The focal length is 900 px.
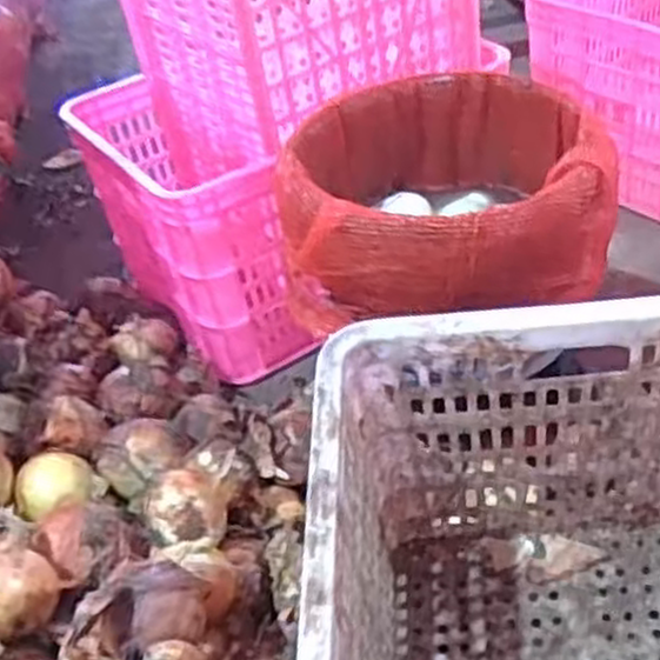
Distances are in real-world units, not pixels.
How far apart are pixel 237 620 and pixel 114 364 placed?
0.401 meters

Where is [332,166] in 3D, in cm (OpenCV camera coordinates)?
(0.5, -17.0, 99.0)

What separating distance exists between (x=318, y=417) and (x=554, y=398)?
194mm

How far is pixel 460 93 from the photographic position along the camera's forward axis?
1024 mm

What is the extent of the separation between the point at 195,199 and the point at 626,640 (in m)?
0.693

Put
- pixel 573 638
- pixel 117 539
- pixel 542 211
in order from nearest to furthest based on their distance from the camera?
pixel 573 638 < pixel 542 211 < pixel 117 539

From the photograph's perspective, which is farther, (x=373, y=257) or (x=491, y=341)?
(x=373, y=257)

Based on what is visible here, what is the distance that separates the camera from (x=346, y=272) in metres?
0.854

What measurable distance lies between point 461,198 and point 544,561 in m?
0.466

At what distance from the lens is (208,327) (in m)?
1.212

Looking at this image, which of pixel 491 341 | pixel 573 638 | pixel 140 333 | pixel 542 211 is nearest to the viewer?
pixel 491 341

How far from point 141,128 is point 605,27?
68.7cm

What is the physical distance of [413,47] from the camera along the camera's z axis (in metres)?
1.206

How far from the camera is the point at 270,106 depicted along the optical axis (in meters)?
1.114

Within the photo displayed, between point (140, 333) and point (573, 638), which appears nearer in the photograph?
point (573, 638)

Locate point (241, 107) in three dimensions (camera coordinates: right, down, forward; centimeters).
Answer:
(-10.2, -26.5, 115.7)

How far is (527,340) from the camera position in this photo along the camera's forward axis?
624mm

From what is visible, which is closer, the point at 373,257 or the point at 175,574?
the point at 175,574

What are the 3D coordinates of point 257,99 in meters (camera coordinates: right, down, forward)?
(-0.081, -0.264, 1.111)

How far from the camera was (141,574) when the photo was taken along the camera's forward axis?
73.8 cm

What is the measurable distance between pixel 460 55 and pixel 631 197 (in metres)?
0.372

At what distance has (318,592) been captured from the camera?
495 mm

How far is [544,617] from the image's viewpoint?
0.737m
